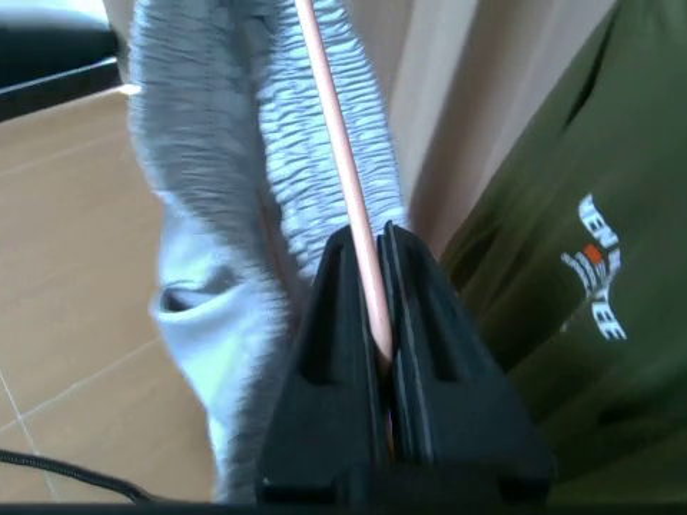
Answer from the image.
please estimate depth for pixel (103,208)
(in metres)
~1.394 metres

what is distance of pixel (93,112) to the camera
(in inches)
~65.4 inches

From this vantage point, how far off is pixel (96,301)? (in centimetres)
~120.2 centimetres

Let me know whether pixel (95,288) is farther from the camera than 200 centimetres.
no

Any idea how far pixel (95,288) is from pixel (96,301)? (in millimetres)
~43 millimetres

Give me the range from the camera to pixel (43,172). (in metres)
~1.471 metres

